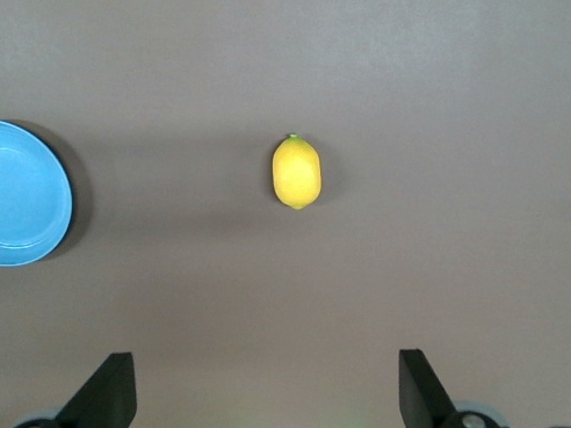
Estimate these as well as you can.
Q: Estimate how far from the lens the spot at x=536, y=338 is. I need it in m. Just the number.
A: 0.646
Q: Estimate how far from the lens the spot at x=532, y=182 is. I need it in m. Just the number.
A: 0.580
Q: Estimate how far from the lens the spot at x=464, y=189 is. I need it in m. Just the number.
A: 0.587
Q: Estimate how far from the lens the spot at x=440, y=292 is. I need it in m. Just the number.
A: 0.631
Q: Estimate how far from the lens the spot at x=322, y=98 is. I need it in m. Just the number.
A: 0.560
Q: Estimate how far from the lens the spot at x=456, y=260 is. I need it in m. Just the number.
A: 0.616
